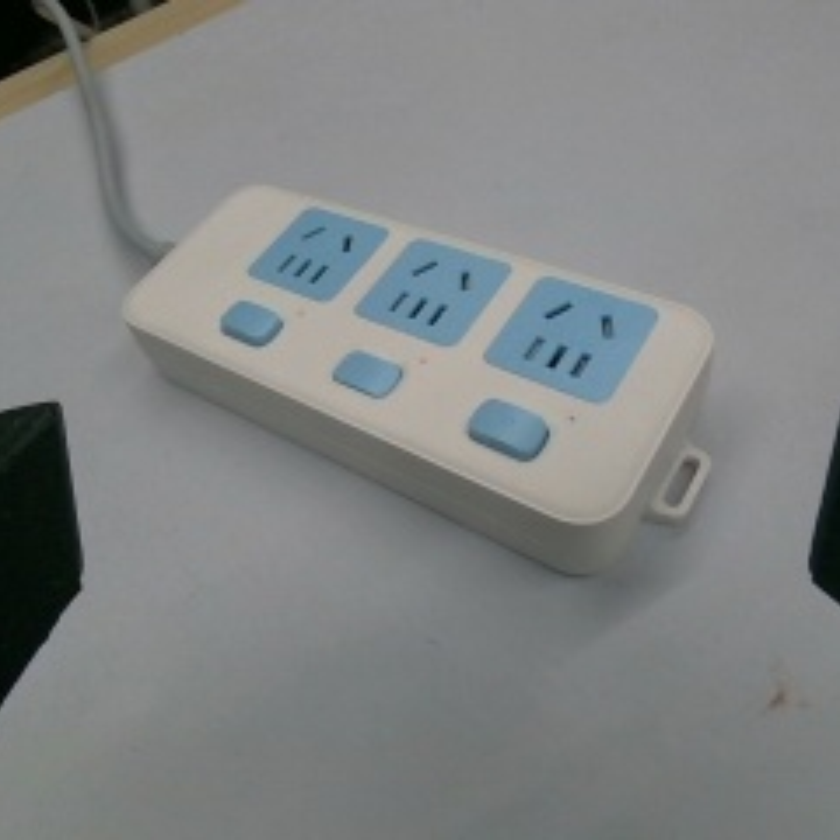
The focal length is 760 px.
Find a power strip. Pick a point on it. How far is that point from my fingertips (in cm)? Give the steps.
Where the fingertips would meet: pixel (457, 464), depth ≈ 11.2 cm
Power strip: pixel (428, 362), depth ≈ 19.9 cm
Forward = object depth − fingertip depth = 19.9 − 11.2 = 8.7 cm
Right of the fingertips ≈ 0.1 cm
Down from the fingertips ≈ -2.1 cm
Distance = √(forward² + right² + down²) = √(8.7² + 0.1² + (-2.1)²) = 9.0 cm
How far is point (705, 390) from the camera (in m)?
0.20
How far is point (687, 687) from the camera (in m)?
0.17
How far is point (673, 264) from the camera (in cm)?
24.2
